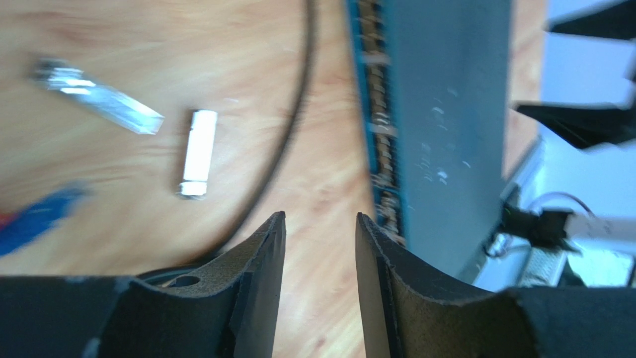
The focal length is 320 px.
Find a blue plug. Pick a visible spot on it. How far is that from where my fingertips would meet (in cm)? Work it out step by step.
Where the fingertips would meet: at (320, 223), depth ~ 14.9 cm
Blue plug: at (37, 216), depth ~ 15.1 cm
Forward = object depth - fingertip depth = 15.1 - 14.9 = 0.2 cm
Right of the fingertips ~ -13.5 cm
Down from the fingertips ~ -0.3 cm
Distance = sqrt(forward**2 + right**2 + down**2) = sqrt(0.2**2 + (-13.5)**2 + (-0.3)**2) = 13.5 cm
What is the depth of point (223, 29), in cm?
21.6
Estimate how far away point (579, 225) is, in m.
0.571
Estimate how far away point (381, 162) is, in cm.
34.0
